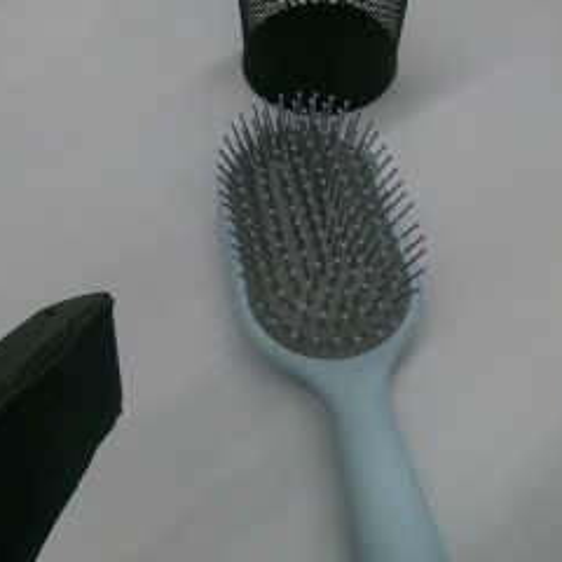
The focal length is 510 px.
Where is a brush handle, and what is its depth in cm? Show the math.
Location: (392, 521)
Edges: (346, 483), (411, 463)
Size in the image = sqrt((411 - 346)^2 + (483 - 463)^2) = 68 px
Real size: about 2.3 cm
Depth = focal length * real size / size in the image = 510 * 2.3 / 68 = 17.2 cm
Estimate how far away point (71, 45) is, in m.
0.284
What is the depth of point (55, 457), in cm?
7.2
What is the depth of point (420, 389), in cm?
19.0
